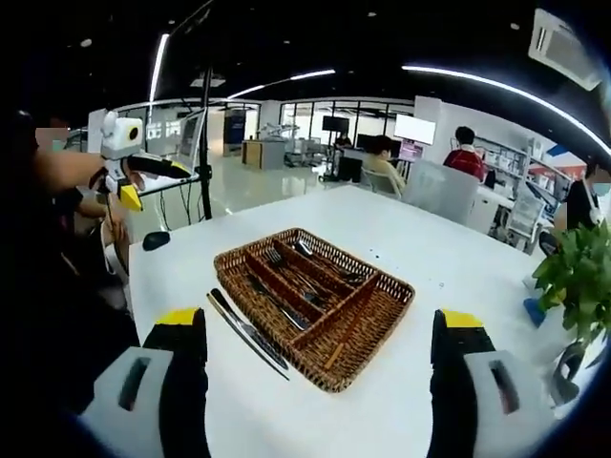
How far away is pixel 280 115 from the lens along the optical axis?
6.240 m

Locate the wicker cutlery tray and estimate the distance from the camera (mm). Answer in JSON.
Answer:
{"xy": [368, 329], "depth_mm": 316}

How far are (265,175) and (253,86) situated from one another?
3048 mm

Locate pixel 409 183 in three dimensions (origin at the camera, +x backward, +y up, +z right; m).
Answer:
(-1.160, 0.253, 0.581)

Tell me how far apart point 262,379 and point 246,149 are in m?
5.761

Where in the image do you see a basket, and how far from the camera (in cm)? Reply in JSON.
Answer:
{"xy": [387, 303], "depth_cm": 37.6}

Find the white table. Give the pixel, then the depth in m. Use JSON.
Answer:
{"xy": [449, 258], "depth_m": 0.562}

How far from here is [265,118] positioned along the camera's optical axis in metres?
6.122

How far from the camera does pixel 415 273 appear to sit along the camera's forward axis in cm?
48.6

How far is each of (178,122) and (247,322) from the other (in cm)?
697.9

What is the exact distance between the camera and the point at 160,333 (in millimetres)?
62

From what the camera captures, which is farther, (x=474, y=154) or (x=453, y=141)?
(x=453, y=141)

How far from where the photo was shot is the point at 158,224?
2.082 m

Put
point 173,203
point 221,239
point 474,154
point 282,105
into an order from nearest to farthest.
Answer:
point 221,239, point 474,154, point 173,203, point 282,105

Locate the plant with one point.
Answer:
[578, 277]

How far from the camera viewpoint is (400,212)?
899 mm

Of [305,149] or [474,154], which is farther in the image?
[305,149]

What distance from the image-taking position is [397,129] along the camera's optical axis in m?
2.734

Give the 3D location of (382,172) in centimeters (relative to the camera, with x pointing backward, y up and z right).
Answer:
(-199.4, 54.2, 68.9)

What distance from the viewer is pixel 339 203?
913 mm

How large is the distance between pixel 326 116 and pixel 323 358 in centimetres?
460.6
